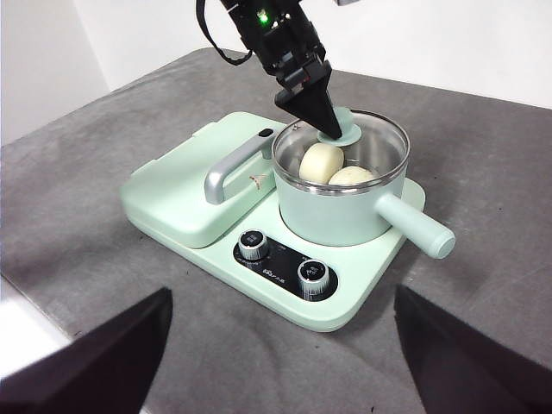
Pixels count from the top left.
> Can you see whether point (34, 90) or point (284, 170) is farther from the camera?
My answer is point (34, 90).
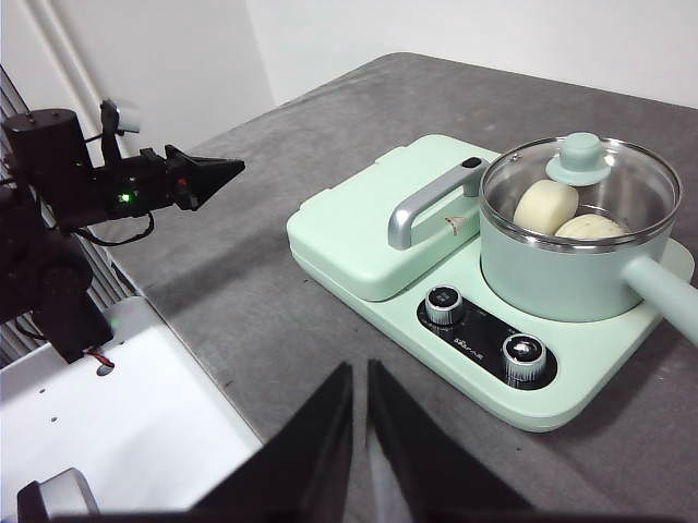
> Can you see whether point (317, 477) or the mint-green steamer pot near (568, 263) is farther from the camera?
My answer is the mint-green steamer pot near (568, 263).
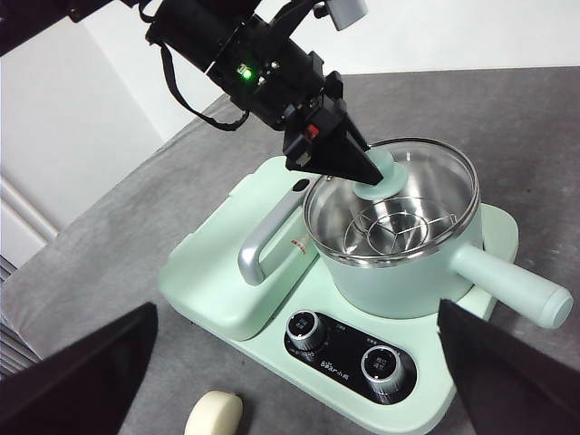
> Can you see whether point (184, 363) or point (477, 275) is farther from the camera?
My answer is point (184, 363).
